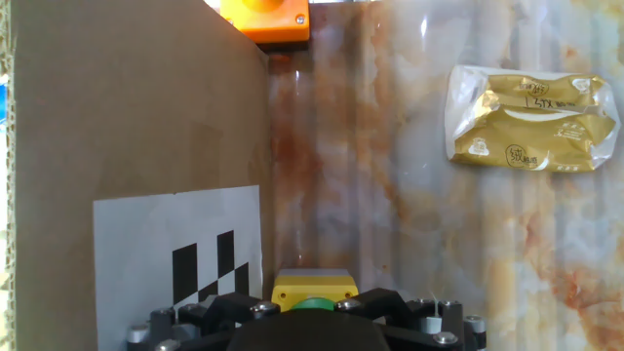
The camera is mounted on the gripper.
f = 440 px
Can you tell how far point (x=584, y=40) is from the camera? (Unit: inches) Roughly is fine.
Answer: I'd estimate 17 in.
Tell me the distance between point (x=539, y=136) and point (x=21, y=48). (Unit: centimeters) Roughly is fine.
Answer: My estimate is 39 cm.
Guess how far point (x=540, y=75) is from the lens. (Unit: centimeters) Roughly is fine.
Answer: Looks like 40 cm.
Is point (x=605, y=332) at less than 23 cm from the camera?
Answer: no
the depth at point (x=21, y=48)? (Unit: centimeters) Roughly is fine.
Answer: It's 14 cm away.
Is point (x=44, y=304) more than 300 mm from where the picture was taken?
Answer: no
